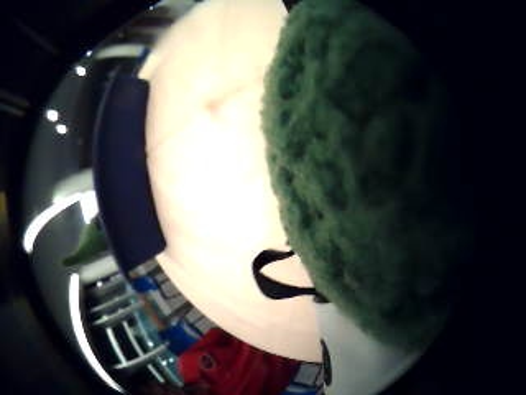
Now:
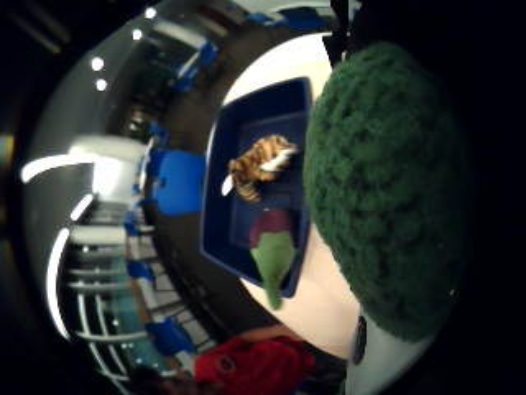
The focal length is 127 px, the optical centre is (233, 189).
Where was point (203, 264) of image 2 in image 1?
hidden
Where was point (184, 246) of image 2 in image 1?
hidden
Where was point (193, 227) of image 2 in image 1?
hidden
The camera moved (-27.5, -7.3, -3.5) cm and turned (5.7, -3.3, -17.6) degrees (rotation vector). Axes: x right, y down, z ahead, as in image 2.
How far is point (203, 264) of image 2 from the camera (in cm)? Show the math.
In image 1: hidden, so can't triangulate
Depth ≈ 168.4 cm
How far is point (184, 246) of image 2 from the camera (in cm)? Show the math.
In image 1: hidden, so can't triangulate
Depth ≈ 205.9 cm
